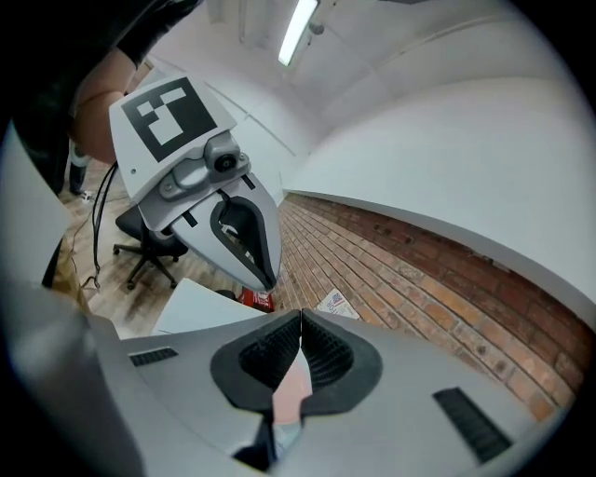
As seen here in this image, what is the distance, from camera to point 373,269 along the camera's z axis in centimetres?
61.8

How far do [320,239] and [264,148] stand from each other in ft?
8.106

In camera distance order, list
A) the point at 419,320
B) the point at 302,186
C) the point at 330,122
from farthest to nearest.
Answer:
the point at 330,122
the point at 302,186
the point at 419,320

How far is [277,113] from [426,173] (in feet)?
10.069

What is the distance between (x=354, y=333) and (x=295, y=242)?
4.308ft

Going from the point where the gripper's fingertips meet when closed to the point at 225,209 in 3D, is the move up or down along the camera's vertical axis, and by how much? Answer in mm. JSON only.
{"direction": "up", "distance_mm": 84}

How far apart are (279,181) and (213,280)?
7.483ft

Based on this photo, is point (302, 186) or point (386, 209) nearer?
point (386, 209)

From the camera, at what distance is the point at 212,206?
0.109m

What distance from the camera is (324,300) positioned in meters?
0.670

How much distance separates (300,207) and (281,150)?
1.656 meters

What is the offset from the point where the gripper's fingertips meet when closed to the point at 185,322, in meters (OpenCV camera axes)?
(-0.312, 0.172, 0.186)

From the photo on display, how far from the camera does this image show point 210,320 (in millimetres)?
358

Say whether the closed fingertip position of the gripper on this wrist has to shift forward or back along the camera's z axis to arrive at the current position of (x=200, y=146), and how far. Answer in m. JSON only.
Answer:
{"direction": "back", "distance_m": 0.025}

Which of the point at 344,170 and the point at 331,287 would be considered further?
the point at 344,170

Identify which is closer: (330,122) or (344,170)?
(344,170)

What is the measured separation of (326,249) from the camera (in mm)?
969

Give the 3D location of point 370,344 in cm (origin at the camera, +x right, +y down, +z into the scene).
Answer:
(3.5, 5.3, 5.9)

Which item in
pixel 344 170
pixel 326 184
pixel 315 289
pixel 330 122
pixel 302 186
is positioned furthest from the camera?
pixel 330 122

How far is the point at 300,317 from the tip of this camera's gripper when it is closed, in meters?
0.009

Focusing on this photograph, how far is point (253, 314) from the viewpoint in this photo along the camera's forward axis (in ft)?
1.699

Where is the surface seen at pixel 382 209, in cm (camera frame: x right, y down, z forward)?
(39.4, -15.7, 63.3)

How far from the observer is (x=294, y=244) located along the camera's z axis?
1366mm

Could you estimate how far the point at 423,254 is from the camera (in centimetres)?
47.1

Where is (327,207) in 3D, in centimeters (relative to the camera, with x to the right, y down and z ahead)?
(23.9, -31.7, 129.8)

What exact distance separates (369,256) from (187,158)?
74.7cm

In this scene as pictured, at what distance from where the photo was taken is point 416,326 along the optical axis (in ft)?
1.176
